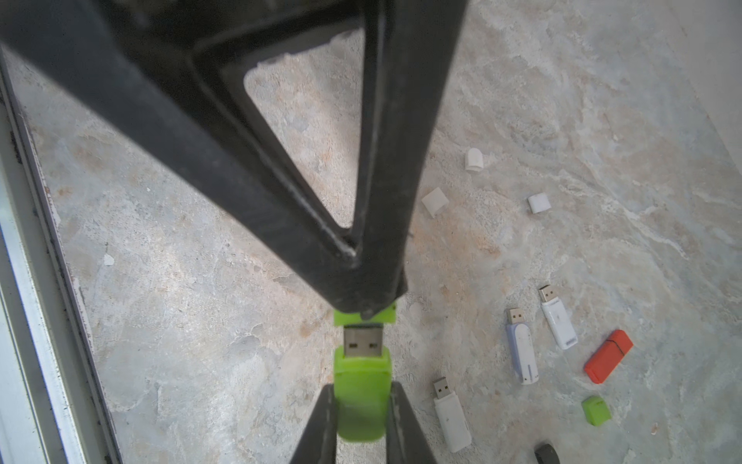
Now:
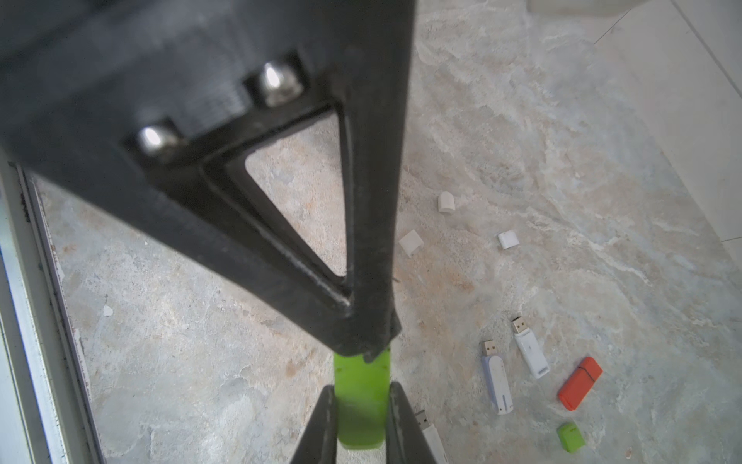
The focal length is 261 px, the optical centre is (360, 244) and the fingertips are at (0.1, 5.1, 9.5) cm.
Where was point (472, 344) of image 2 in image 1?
[497, 311]
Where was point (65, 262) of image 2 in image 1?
[61, 206]
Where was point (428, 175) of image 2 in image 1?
[454, 130]
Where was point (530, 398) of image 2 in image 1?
[555, 369]
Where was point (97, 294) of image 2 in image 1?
[96, 241]
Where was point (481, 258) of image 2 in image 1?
[509, 222]
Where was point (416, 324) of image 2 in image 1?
[438, 288]
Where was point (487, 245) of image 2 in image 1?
[516, 208]
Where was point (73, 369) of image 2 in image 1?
[74, 321]
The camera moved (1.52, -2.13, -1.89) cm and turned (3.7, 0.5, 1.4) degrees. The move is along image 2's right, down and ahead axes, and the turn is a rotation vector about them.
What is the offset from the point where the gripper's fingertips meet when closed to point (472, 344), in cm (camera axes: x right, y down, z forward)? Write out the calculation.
In image 1: (497, 311)
Lens distortion: small
Corrected for the turn = (497, 311) rotated by (-3.7, -0.5, -1.4) degrees = (498, 326)
Disparity in x = 498 - 472 = 26 px
Pixels from centre = 498 - 360 = 138 px
Depth = (focal length * move right - pixels from centre * move ahead) / disparity = (261 * 1.52 - 138 * (-1.89)) / 26 = (396.72 - (-260.82)) / 26 = 657.54 / 26 = 25.3 cm
Right of the camera ≈ 10.9 cm
Down from the camera ≈ 9.0 cm
From the fingertips = (right, down, depth) - fingertips = (10.9, 9.0, 25.3) - (0.1, 5.1, 9.5) = (10.8, 3.9, 15.8) cm
Between the fingers? no
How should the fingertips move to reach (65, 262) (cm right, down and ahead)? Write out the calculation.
In image 1: (61, 206)
Lens distortion: small, but non-square pixels can throw off triangulation
Depth by eye ≈ 20.7 cm
Right of the camera ≈ -23.5 cm
Down from the camera ≈ 1.2 cm
From the fingertips = (right, down, depth) - fingertips = (-23.5, 1.2, 20.7) - (0.1, 5.1, 9.5) = (-23.6, -3.9, 11.2) cm
Between the fingers? no
